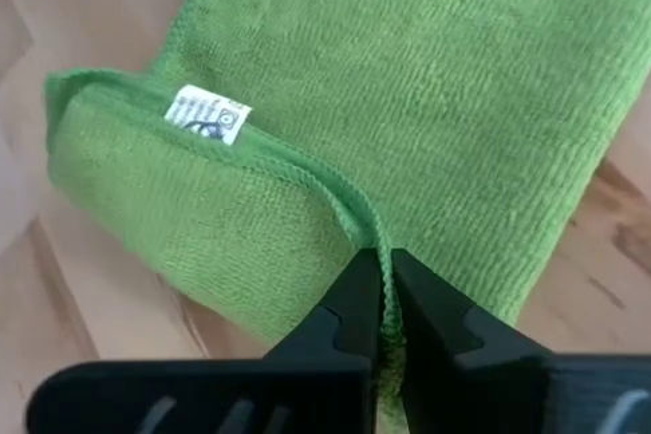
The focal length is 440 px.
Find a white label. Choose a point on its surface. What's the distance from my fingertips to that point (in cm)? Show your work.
Where the fingertips would meet: pixel (383, 268), depth ~ 10.9 cm
White label: pixel (206, 110), depth ~ 14.7 cm
Ahead = object depth - fingertip depth = 14.7 - 10.9 = 3.8 cm
Right of the fingertips ~ -5.6 cm
Down from the fingertips ~ -4.7 cm
Distance = sqrt(ahead**2 + right**2 + down**2) = sqrt(3.8**2 + (-5.6)**2 + (-4.7)**2) = 8.2 cm
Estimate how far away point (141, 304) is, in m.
0.162
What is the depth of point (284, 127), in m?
0.140
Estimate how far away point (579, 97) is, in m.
0.110
